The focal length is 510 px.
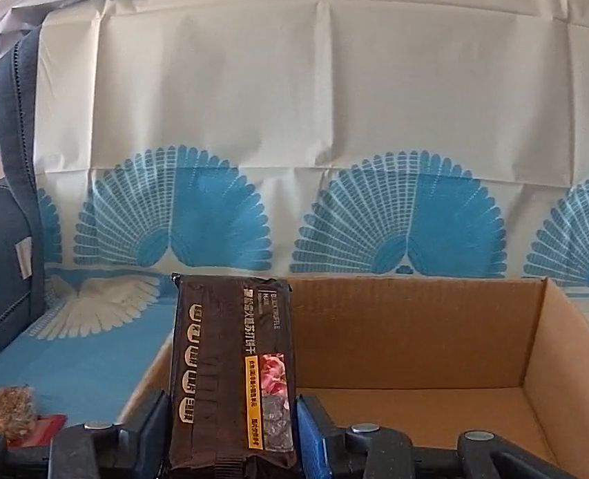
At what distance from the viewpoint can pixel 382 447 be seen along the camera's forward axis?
0.286 ft

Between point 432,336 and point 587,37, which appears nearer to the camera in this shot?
point 432,336

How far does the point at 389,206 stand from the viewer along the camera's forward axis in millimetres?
619

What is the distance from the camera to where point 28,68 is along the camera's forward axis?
2.079 ft

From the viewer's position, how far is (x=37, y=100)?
2.096ft

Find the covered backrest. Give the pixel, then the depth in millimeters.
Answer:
[376, 95], 606 millimeters

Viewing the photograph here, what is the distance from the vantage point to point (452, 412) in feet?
1.262

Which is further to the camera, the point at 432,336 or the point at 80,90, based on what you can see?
the point at 80,90

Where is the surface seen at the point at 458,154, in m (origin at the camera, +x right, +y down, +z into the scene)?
(0.201, -0.105, 0.604)

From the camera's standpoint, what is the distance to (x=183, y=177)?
0.636m

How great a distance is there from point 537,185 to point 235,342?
22.25 inches

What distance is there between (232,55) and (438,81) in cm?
25.7

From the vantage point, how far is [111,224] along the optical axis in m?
0.640

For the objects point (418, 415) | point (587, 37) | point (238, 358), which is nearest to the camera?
point (238, 358)

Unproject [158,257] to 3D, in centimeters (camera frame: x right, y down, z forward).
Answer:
(-17.3, 2.2, 64.3)

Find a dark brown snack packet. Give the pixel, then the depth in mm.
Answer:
(234, 372), 137 mm

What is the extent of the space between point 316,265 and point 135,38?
38.0 cm

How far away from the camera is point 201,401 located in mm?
128

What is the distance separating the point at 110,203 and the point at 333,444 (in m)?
0.598
